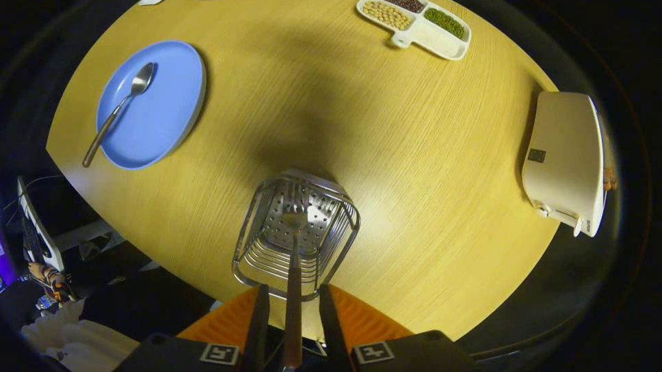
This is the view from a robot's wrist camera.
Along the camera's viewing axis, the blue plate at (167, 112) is 8.4 inches out.
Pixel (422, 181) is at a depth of 9.8 inches.
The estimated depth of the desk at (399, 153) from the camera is 9.5 inches.
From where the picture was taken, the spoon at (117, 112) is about 7.9 inches away.
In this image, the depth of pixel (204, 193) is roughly 9.4 inches.
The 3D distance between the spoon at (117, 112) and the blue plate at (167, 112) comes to 4.4 inches.
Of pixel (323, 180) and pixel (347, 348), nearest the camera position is pixel (347, 348).
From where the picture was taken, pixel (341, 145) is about 9.3 inches away.
